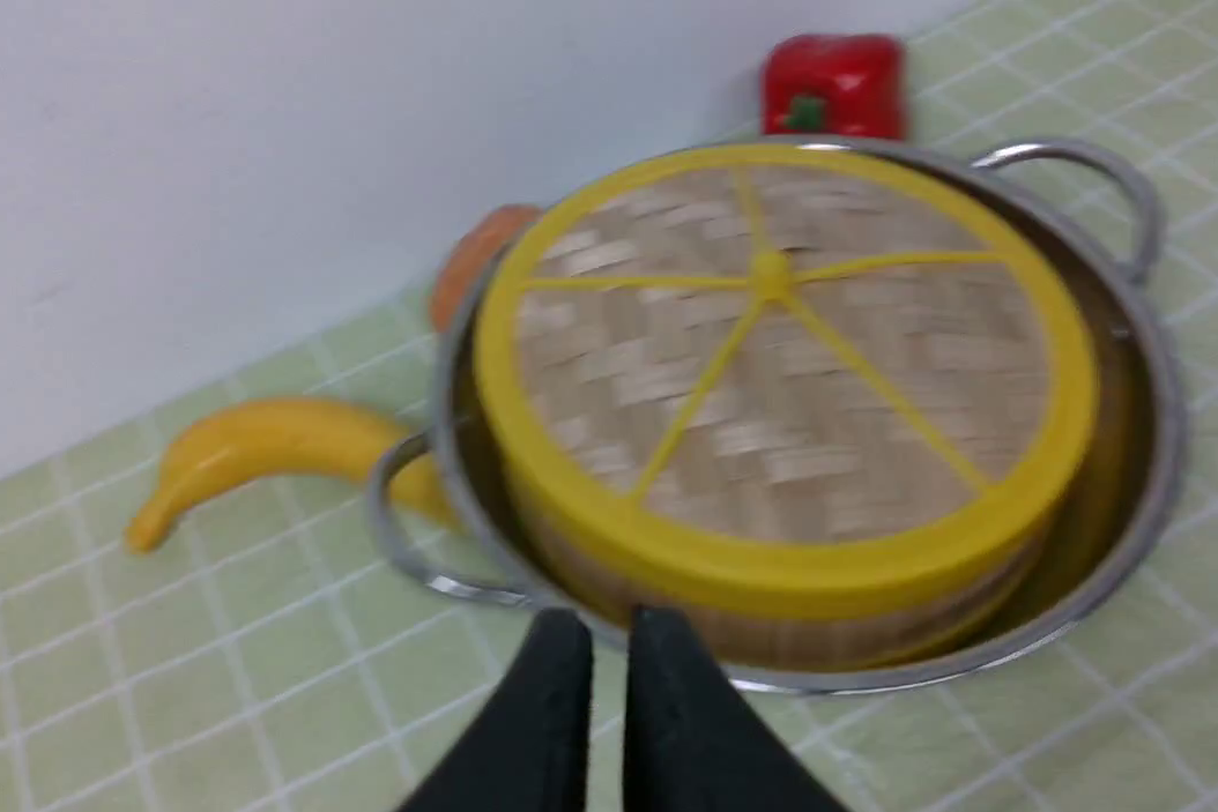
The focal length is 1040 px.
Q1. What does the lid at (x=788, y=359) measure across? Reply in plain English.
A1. To fit around the lid at (x=788, y=359), the fingers should spread 20.8 centimeters.

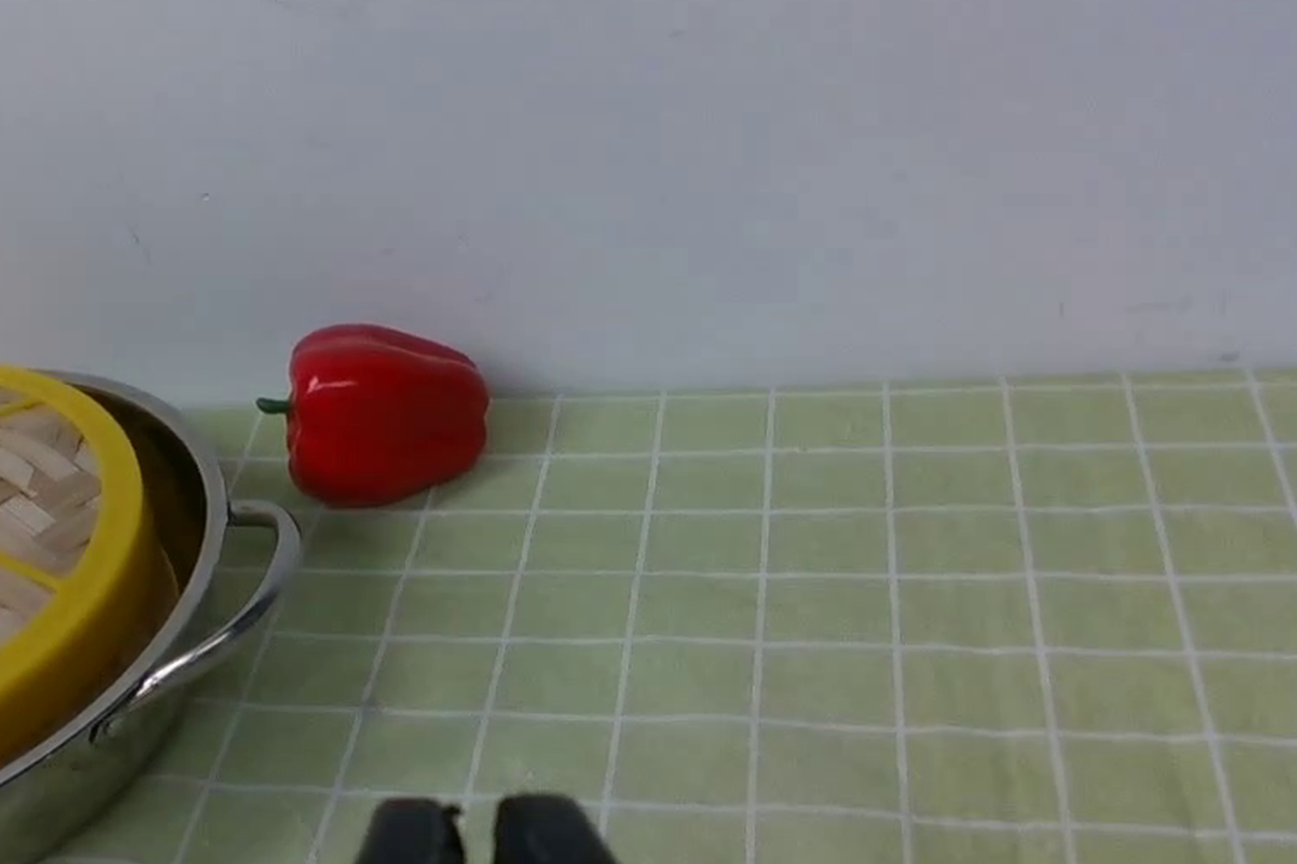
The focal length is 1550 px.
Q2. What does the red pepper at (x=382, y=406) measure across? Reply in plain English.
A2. To fit around the red pepper at (x=382, y=406), the fingers should spread 8.9 centimeters.

